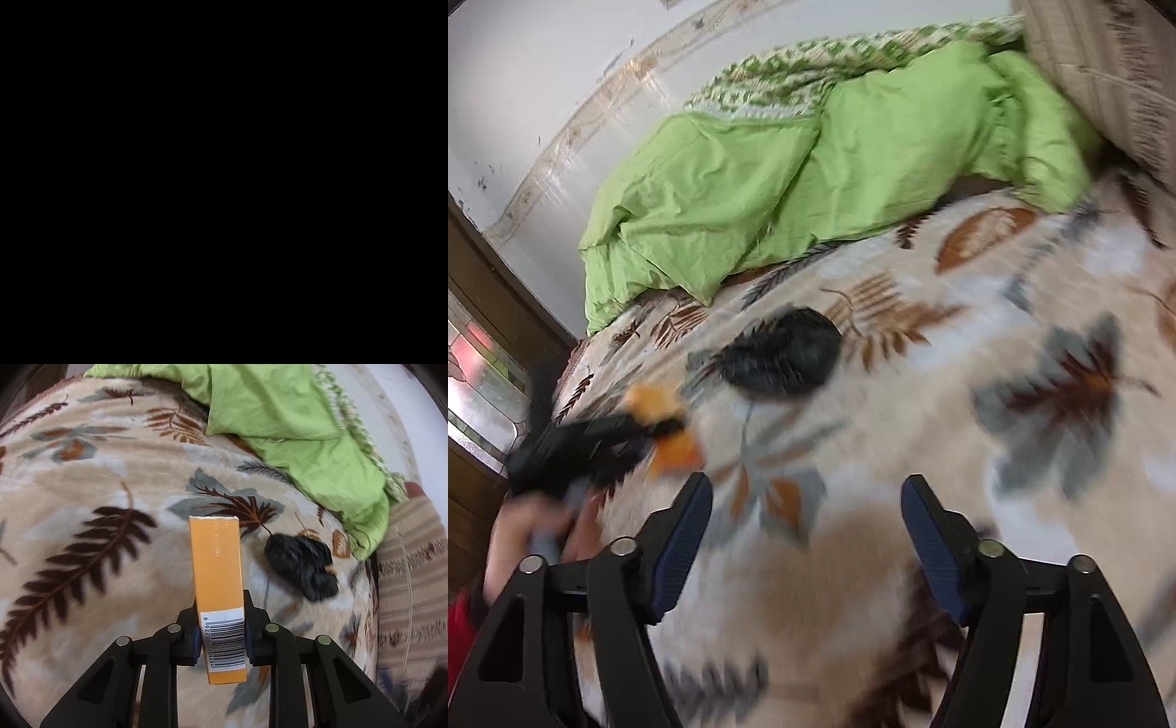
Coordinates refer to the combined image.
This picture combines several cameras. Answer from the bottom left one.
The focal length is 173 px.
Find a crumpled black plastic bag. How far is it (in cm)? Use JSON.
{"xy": [302, 566], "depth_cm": 16.5}
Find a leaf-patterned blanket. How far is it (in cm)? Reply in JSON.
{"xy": [92, 498], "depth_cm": 11.9}
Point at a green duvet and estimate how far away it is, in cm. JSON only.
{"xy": [283, 417], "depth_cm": 24.3}
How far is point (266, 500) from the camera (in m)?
0.261
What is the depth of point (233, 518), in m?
0.085
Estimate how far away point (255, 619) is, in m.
0.085
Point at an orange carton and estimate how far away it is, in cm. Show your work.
Position in the image: (217, 585)
Edges: (194, 600), (244, 597)
Apparent size = sqrt((244 - 194)**2 + (600 - 597)**2) = 50 px
Physical size ~ 2.4 cm
Depth = focal length * physical size / apparent size = 173 * 2.4 / 50 = 8.3 cm
